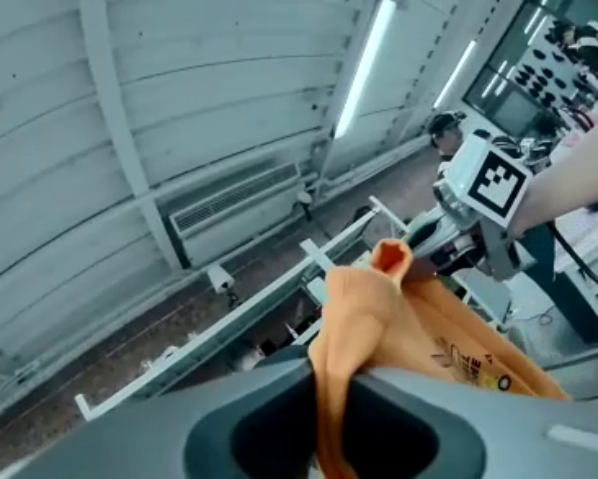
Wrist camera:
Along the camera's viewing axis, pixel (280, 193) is 7.9 feet out.
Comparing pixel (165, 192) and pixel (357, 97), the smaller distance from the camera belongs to pixel (165, 192).
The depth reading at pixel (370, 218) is 7.9 feet.
